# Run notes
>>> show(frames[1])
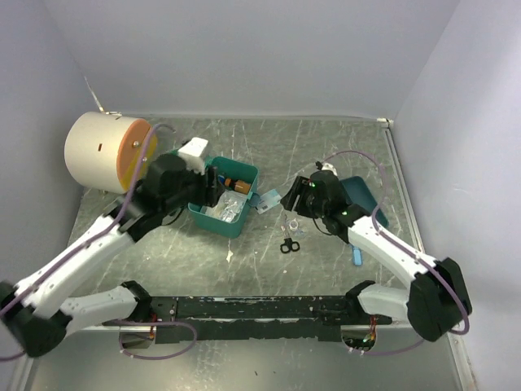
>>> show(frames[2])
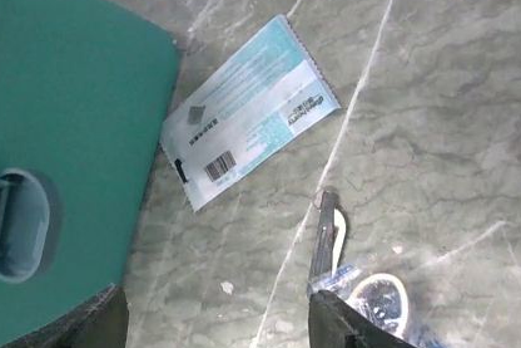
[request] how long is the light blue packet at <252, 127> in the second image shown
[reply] Roughly 4.0 inches at its longest.
